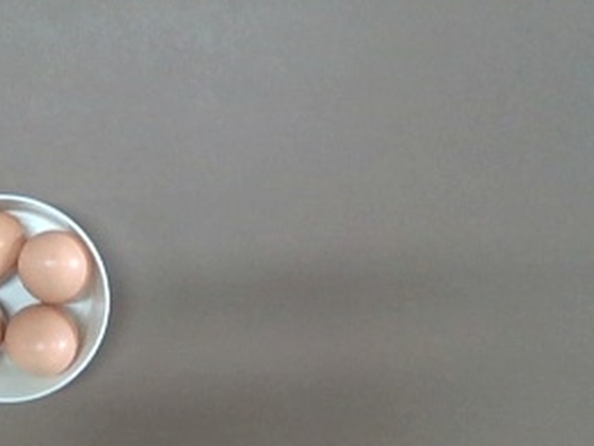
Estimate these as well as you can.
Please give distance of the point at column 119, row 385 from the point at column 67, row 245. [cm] 10.7cm
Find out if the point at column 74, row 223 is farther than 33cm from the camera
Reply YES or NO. YES
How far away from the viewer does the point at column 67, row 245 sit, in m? 0.488m
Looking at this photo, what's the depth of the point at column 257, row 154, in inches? 21.4in
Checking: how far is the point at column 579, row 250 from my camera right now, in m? 0.579m
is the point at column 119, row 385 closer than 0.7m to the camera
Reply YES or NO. YES
